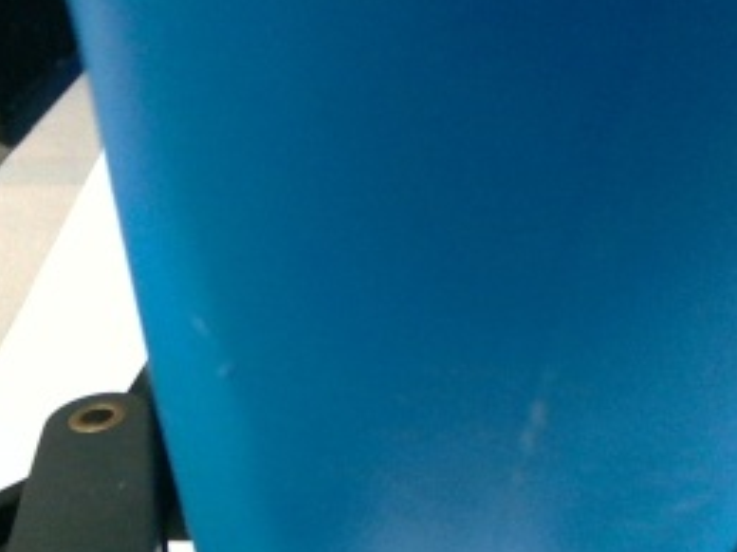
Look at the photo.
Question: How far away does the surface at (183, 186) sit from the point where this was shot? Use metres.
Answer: 0.042

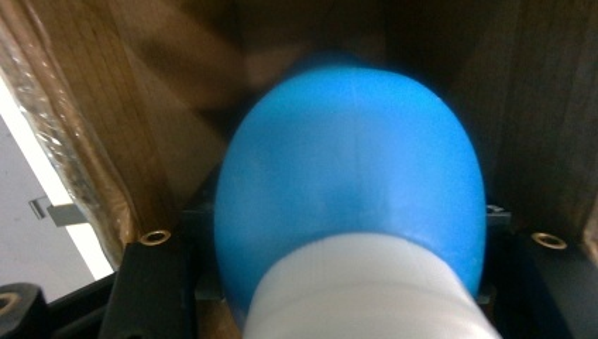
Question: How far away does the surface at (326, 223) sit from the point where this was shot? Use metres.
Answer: 0.062

